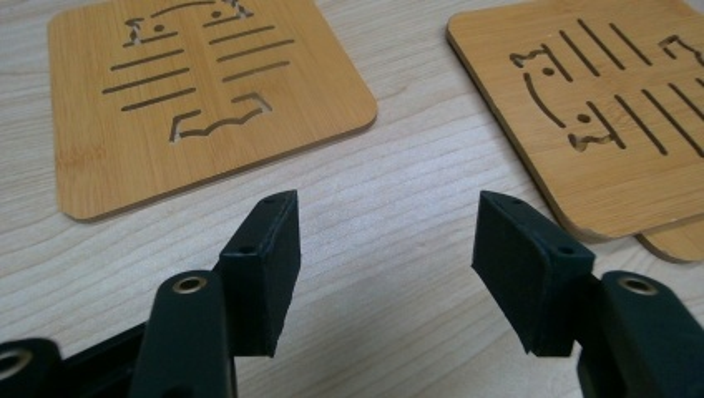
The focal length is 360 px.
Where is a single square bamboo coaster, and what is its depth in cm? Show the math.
Location: (200, 92)
Endpoints: (53, 123), (331, 31)
Size in pixels = √((331 - 53)² + (123 - 31)²) = 293 px
Physical size ≈ 14.1 cm
Distance from the camera = focal length × physical size / size in pixels = 360 × 14.1 / 293 = 17.3 cm
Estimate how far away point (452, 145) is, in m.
0.16
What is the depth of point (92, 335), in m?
0.12
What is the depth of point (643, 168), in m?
0.15
